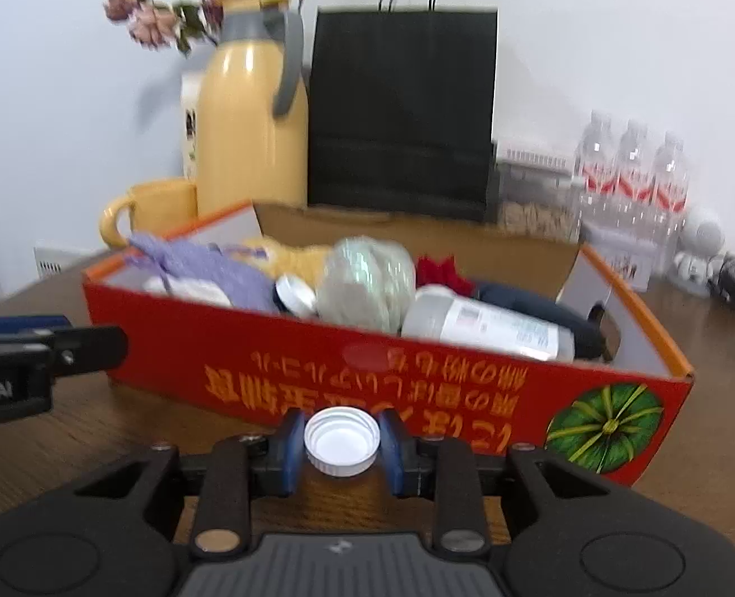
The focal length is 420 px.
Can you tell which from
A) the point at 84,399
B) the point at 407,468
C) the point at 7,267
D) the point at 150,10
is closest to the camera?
the point at 407,468

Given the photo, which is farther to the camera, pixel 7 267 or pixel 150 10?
pixel 7 267

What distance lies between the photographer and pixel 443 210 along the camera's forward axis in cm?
53.2

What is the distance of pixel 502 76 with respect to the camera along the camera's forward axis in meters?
0.54

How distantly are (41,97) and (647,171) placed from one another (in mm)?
1371

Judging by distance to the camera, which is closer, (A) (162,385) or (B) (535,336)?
(B) (535,336)

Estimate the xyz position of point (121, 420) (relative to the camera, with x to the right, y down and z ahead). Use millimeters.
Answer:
(-138, 67, 197)

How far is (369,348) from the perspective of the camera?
170 mm

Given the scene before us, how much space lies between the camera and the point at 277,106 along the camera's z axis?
40.5 centimetres

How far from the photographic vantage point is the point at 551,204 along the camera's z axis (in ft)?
1.57

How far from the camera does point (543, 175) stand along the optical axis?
0.45 m

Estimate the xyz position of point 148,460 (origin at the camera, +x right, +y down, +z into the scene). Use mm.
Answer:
(-47, 35, 76)

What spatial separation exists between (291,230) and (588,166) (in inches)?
16.72

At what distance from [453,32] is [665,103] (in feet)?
1.17

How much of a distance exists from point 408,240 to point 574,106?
0.39 m

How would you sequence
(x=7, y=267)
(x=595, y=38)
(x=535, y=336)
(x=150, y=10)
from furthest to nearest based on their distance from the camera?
(x=7, y=267), (x=595, y=38), (x=150, y=10), (x=535, y=336)

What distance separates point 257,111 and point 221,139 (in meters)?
0.05

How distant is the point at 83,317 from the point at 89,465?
0.621 ft

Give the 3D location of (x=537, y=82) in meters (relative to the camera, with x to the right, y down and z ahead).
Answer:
(0.259, -0.327, 0.530)

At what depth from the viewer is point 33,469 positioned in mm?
150

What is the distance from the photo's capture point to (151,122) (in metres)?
0.73

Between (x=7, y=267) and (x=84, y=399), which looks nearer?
(x=84, y=399)

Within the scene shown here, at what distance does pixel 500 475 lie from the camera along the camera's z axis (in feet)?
0.29
